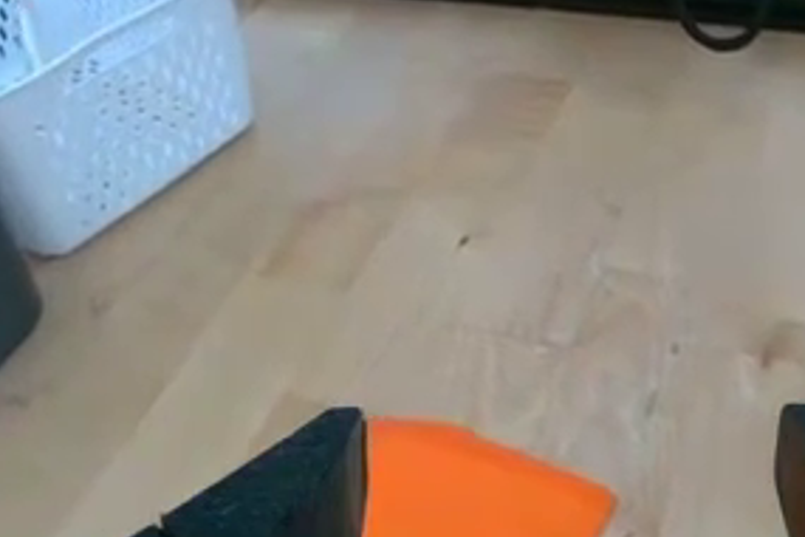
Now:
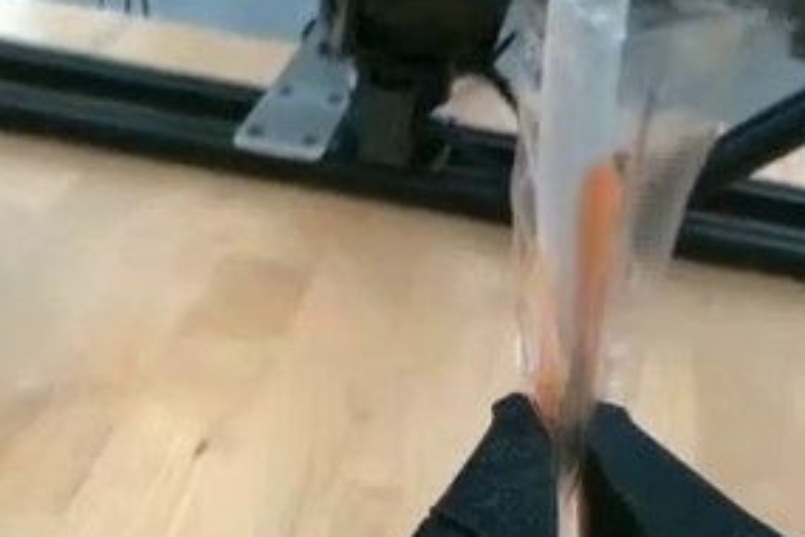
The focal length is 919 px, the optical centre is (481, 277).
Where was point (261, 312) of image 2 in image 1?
[518, 122]
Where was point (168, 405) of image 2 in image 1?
[434, 205]
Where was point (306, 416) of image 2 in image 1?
[561, 211]
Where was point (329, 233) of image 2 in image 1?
[584, 47]
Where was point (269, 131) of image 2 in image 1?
out of view
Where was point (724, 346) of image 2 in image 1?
out of view
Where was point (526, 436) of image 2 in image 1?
on the gripper
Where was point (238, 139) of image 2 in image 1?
out of view
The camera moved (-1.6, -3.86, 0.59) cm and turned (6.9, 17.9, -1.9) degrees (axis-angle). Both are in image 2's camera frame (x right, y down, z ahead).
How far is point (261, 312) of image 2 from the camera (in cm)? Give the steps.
Same point in image 1: (518, 122)
Lens distortion: small
Corrected for the turn = (518, 122) rotated by (-6.9, -17.9, 1.9) degrees = (229, 228)
Parallax in y = 228 − 312 = -84 px
Pixels from centre = 228 − 277 = -49 px
Depth = (focal length × move down − pixels from centre × move ahead) / parallax = (919 × (-3.86) − (-49) × 0.59) / (-84) = (-3547.34 − (-28.91)) / (-84) = -3518.43 / (-84) = 41.9 cm
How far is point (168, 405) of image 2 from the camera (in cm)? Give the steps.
Same point in image 1: (434, 205)
Lens distortion: small
Corrected for the turn = (434, 205) rotated by (-6.9, -17.9, 1.9) degrees = (132, 309)
Parallax in y = 309 − 405 = -96 px
Pixels from centre = 309 − 277 = 32 px
Depth = (focal length × move down − pixels from centre × move ahead) / parallax = (919 × (-3.86) − 32 × 0.59) / (-96) = (-3547.34 − 18.88) / (-96) = -3566.22 / (-96) = 37.1 cm
